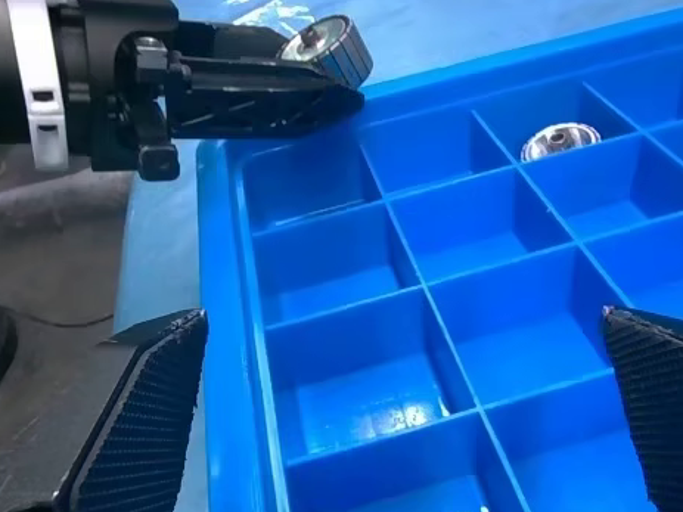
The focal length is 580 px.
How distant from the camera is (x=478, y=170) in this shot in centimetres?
26.2

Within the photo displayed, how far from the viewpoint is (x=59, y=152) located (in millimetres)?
183

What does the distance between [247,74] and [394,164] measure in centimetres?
8.4

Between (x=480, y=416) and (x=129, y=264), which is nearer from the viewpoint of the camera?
(x=480, y=416)

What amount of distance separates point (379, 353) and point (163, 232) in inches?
6.15

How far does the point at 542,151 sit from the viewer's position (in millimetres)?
250

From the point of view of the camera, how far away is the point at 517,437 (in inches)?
6.66

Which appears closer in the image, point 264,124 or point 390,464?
point 390,464

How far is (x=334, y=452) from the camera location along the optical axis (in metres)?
0.152

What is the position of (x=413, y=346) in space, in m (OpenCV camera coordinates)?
(0.025, 0.032, 0.206)

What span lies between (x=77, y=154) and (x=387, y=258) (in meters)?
0.119

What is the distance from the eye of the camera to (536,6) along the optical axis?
44.7 cm

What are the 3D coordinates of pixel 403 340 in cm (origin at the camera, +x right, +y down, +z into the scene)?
(2.1, 2.9, 20.3)

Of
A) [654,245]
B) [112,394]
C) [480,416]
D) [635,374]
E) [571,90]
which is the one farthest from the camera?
[571,90]

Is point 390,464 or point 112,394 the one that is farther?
point 390,464

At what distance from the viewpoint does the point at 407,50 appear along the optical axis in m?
0.425

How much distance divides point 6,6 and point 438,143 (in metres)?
0.169

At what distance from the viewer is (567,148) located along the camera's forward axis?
0.824 ft

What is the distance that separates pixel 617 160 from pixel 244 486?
0.192 meters

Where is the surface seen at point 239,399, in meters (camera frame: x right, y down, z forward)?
(-0.026, 0.037, 0.150)

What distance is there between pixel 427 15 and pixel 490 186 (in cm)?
28.8

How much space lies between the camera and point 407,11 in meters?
0.479

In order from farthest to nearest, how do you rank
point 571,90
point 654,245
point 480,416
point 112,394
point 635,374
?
point 571,90, point 654,245, point 480,416, point 635,374, point 112,394
